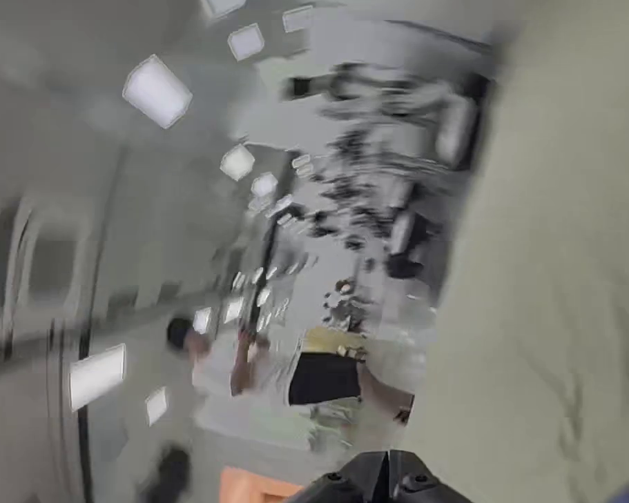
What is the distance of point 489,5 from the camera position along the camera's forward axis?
8.449 feet

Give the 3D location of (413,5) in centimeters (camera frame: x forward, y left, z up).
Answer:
(291.5, -76.5, 215.9)

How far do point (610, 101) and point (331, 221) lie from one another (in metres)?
3.780

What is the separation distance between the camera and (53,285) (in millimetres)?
3098

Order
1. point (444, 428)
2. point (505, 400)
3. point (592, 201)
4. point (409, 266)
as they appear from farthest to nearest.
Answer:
point (409, 266)
point (444, 428)
point (505, 400)
point (592, 201)

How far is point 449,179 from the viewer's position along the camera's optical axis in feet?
10.993

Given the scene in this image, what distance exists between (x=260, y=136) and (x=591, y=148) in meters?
6.490

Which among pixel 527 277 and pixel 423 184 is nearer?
pixel 527 277

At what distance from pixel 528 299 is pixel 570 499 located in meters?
0.290

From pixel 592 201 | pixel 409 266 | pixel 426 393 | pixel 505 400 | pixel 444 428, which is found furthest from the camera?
pixel 409 266

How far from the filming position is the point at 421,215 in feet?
12.742

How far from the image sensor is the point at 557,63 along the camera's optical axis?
1.707 ft

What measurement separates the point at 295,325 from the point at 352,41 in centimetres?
587.7

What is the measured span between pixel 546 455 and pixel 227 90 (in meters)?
6.995

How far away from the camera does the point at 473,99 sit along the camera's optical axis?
2375mm

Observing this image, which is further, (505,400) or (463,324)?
(463,324)

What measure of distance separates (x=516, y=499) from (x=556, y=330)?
22.5 cm

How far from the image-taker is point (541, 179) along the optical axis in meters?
0.523

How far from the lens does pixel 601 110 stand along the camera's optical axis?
1.231 feet

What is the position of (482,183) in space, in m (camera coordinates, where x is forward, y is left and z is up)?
(0.841, -0.383, 0.163)

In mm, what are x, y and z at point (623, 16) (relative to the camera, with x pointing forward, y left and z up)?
(329, -366, 313)

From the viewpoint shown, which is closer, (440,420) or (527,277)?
(527,277)

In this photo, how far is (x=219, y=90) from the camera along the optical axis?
21.030ft
